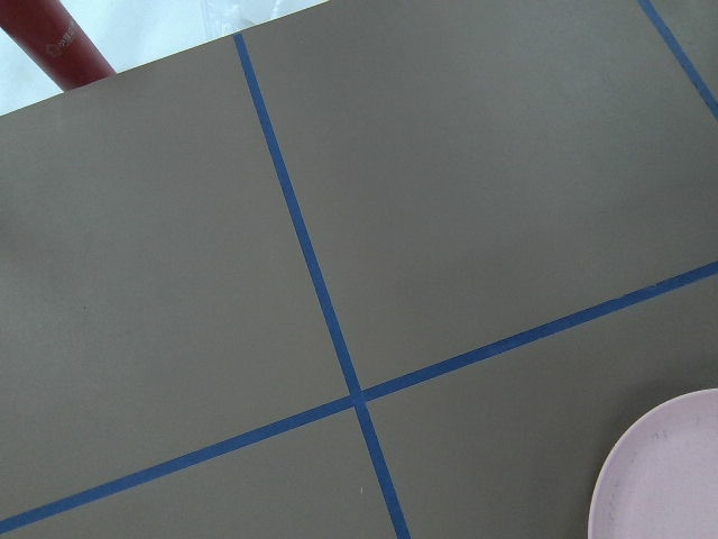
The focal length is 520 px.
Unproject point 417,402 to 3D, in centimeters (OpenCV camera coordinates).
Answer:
(4.8, 10.6, 42.5)

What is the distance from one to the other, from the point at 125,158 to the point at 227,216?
0.126 m

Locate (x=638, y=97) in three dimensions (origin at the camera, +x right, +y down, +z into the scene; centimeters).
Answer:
(26.3, -16.5, 48.9)

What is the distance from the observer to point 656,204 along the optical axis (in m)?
0.457

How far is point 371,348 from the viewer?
1.447 feet

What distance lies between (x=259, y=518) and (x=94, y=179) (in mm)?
352

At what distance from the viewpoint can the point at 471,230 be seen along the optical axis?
46.4 cm

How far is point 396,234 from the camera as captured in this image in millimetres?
469

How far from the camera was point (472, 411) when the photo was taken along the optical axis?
16.51 inches

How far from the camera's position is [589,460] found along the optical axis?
1.318ft

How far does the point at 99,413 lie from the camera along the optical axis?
44.2 cm

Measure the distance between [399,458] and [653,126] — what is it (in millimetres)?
375

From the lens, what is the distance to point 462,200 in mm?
474

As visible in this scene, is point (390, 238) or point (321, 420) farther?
point (390, 238)

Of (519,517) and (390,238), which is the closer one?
(519,517)

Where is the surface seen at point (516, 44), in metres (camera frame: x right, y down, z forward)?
(0.156, -0.226, 0.517)

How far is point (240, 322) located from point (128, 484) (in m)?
0.157

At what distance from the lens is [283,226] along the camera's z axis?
0.481 meters

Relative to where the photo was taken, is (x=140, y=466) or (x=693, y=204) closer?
(x=140, y=466)

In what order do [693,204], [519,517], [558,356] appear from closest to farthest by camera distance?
[519,517]
[558,356]
[693,204]

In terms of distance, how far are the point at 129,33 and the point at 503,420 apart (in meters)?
0.655

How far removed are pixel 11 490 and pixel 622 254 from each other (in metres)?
0.549

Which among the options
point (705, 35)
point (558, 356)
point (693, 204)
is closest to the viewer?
point (558, 356)
